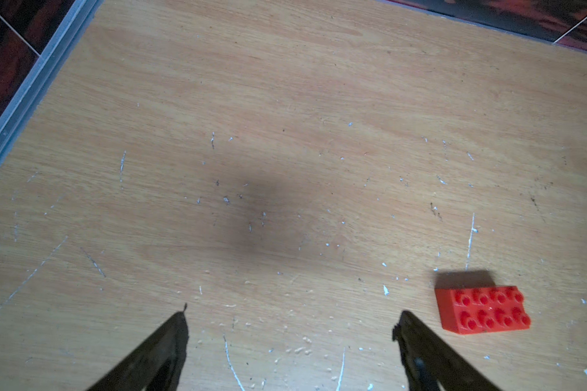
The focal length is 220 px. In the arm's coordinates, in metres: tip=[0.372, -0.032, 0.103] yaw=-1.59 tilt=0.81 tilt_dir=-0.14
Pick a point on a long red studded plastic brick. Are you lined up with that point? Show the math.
Long red studded plastic brick: at (479, 310)
Where the gripper would land if lowered straight down: (273, 301)
Offset right in the image ≈ 0.171 m
Offset up in the image ≈ -0.007 m
Image right, in the arm's axes = (cos(yaw), sin(yaw)) = (cos(-1.59), sin(-1.59)) = (-0.019, -1.000)
Image up, in the arm's axes = (-sin(yaw), cos(yaw)) = (1.000, -0.019)
Move = offset right · image right + offset up · image up = 0.171 · (-0.019, -1.000) + (-0.007) · (1.000, -0.019) = (-0.010, -0.171) m
Goal = tip + move = (0.372, -0.032) + (-0.010, -0.171) = (0.362, -0.203) m
Distance to move = √((-0.010)² + (-0.171)²) = 0.171 m
Lined up (within 0.02 m)? 0.171 ≥ 0.02, so no
